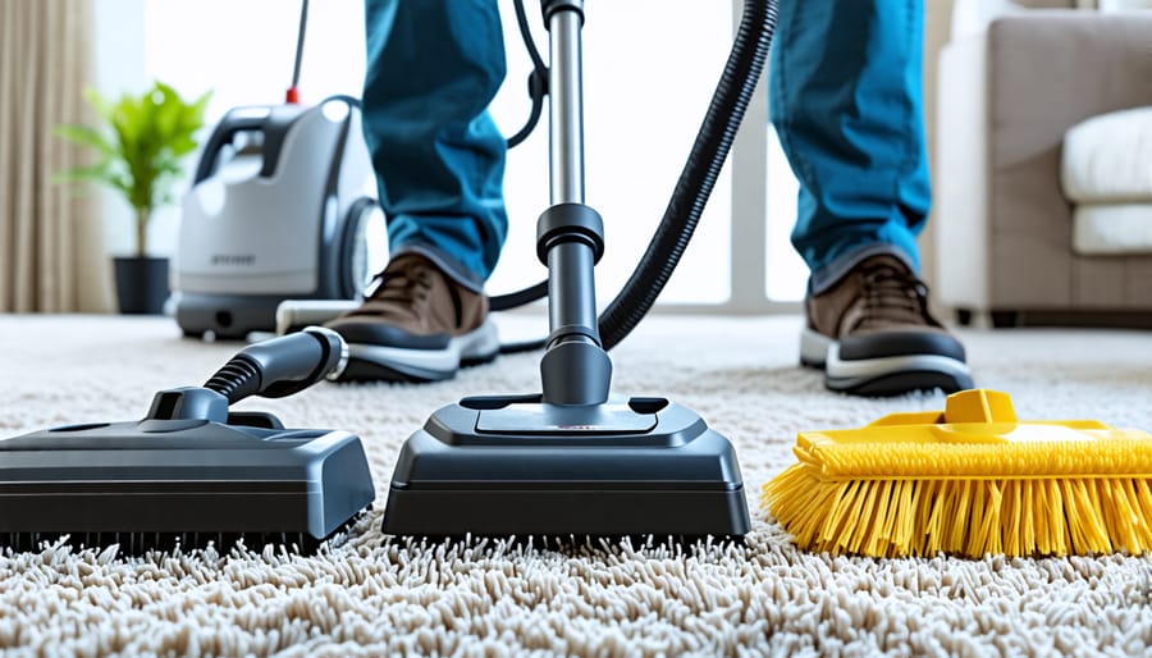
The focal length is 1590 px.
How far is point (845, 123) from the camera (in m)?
2.00
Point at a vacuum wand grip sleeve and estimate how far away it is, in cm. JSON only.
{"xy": [280, 365], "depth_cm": 136.4}
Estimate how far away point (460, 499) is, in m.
1.18
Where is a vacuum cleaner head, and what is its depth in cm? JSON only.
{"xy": [566, 473], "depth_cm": 117.6}
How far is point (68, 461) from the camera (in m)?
1.18
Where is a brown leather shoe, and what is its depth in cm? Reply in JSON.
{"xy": [881, 334], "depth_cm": 188.3}
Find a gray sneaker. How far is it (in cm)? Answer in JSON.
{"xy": [416, 327], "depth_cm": 204.7}
